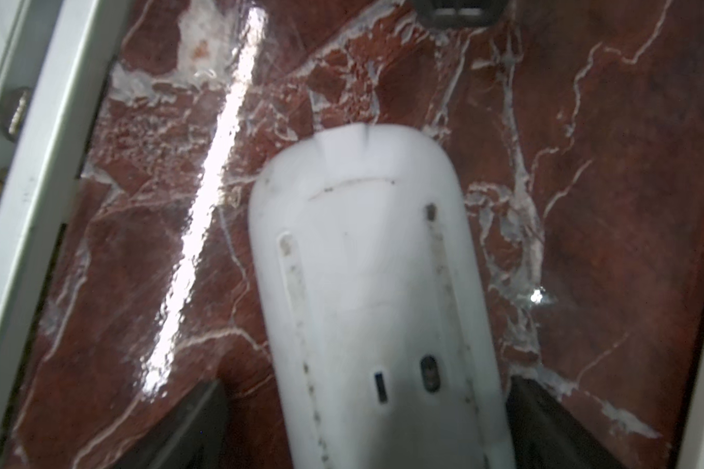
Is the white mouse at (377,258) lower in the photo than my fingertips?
no
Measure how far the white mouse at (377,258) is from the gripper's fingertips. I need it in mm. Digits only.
42
